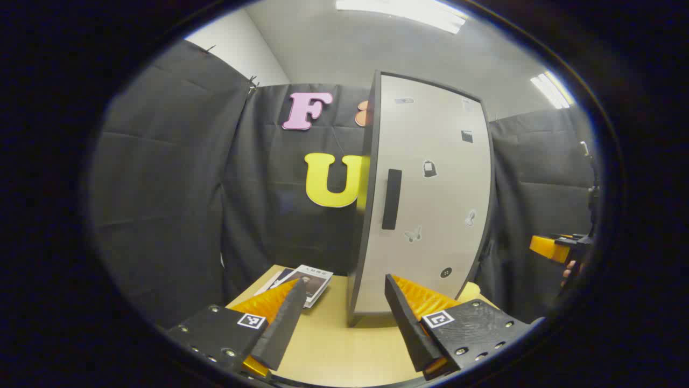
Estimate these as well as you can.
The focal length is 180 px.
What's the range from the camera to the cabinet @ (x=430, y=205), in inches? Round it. 15 inches.
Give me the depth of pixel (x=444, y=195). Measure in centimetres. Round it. 38 centimetres or so.
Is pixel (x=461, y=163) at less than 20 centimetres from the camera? no
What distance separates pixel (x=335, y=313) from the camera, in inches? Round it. 21 inches or so.
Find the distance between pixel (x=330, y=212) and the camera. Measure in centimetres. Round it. The depth is 90 centimetres.
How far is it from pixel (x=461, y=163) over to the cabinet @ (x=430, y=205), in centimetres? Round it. Roughly 16 centimetres.
